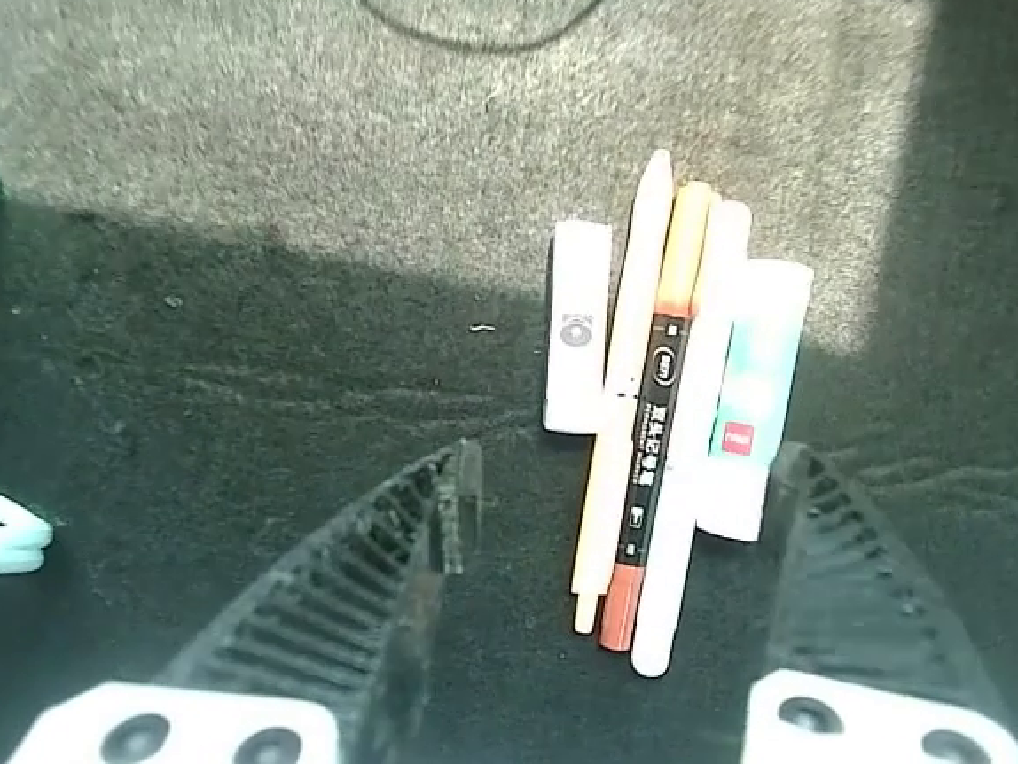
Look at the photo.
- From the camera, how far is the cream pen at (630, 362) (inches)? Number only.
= 9.5
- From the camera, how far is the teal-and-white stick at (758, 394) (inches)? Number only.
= 9.2
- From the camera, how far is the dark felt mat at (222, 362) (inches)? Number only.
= 9.7
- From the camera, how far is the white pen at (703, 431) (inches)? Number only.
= 9.4
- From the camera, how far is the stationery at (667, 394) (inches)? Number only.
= 9.5
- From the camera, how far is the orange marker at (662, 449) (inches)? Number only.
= 9.4
